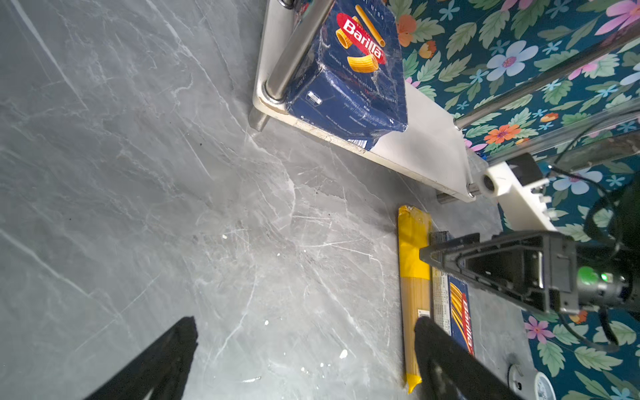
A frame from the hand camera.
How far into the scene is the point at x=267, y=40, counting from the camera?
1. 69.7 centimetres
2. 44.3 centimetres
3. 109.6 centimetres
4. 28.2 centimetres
4.
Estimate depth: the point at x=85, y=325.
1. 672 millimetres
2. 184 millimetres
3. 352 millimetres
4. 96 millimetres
2.
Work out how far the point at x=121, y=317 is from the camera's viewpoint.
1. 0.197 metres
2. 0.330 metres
1.
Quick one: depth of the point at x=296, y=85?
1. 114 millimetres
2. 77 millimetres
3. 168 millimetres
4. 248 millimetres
4.
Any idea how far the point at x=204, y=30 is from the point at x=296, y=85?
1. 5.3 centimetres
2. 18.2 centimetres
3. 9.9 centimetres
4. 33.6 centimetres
2.
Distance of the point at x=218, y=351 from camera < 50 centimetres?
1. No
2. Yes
2.
